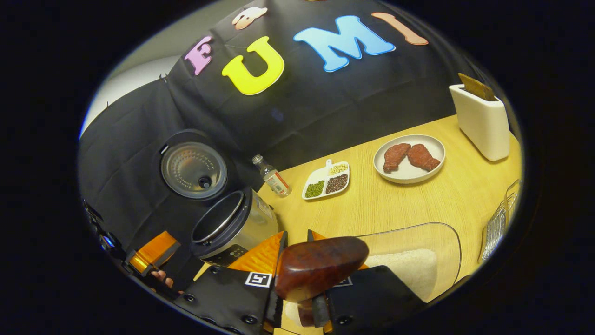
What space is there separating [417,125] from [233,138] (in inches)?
34.90

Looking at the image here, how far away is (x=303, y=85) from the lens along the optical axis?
0.502m

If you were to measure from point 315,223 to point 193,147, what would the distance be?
0.376 meters

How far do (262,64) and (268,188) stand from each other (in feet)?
2.183

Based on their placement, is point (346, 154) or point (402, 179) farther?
point (346, 154)

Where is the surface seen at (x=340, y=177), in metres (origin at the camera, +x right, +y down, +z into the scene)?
(0.125, 0.025, 0.440)

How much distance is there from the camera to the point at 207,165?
0.351 m

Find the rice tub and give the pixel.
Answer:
(418, 251)

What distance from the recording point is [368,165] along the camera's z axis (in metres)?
0.423

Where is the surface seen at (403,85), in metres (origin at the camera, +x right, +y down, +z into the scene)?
(0.399, -0.372, 0.373)

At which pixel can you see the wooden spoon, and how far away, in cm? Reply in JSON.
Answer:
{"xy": [318, 265], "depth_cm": 4.8}

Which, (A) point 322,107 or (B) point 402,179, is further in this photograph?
(A) point 322,107

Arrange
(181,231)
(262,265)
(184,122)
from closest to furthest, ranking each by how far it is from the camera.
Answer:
(262,265), (181,231), (184,122)

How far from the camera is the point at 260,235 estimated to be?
27.4cm

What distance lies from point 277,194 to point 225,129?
49.8cm

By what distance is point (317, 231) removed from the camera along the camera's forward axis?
32.2 cm

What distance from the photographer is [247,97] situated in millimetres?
579

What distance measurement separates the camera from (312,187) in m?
0.485

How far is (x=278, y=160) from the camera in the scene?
752 mm
